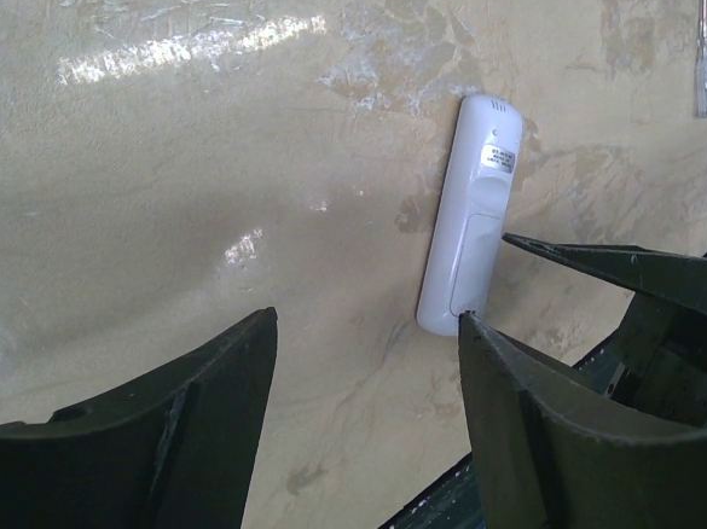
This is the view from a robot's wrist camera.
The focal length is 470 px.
How far do the arm's fingertips sit from the thin screwdriver? Give it in centimeters. Digits only. Answer: 44.3
What is the separation between the fingertips and the small grey sticker? Give it in centimeters. Digits only. Answer: 15.6
